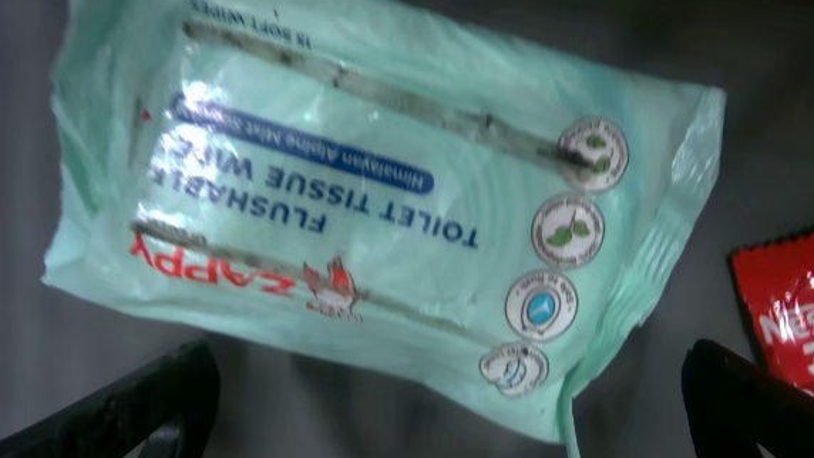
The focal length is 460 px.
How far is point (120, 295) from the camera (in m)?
0.088
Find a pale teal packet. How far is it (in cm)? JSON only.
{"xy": [384, 192], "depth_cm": 8.4}
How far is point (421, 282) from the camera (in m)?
0.088
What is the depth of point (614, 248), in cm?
9.0
